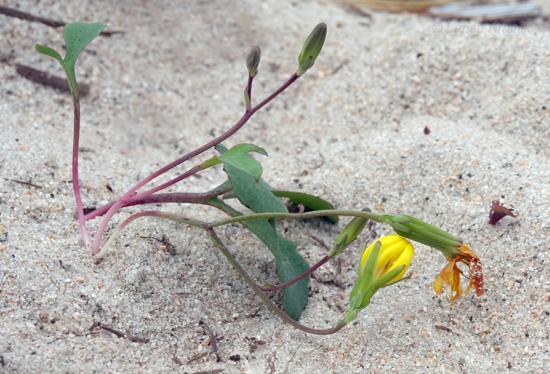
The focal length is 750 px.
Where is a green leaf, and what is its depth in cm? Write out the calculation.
Location: (270, 234)
Edge pixels: (220, 143), (304, 307)
Size in the image = √((304 − 220)² + (307 − 143)²) = 184 px
Real size ≈ 3.3 cm
Depth = focal length × real size / size in the image = 750 × 3.3 / 184 = 13.5 cm
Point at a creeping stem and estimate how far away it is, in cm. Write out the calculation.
Location: (171, 166)
Edge pixels: (92, 246), (296, 75)
Size in the image = √((296 − 92)² + (246 − 75)²) = 266 px
Real size ≈ 4.8 cm
Depth = focal length × real size / size in the image = 750 × 4.8 / 266 = 13.5 cm
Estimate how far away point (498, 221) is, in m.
0.143
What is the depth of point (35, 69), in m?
0.179
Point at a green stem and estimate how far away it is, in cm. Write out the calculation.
Location: (298, 216)
Edge pixels: (209, 224), (386, 214)
Size in the image = √((386 − 209)² + (224 − 214)²) = 177 px
Real size ≈ 2.9 cm
Depth = focal length × real size / size in the image = 750 × 2.9 / 177 = 12.3 cm
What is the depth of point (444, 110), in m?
0.181
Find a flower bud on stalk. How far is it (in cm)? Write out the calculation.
Location: (446, 249)
Edge pixels: (388, 214), (483, 291)
Size in the image = √((483 − 388)² + (291 − 214)²) = 122 px
Real size ≈ 2.0 cm
Depth = focal length × real size / size in the image = 750 × 2.0 / 122 = 12.3 cm
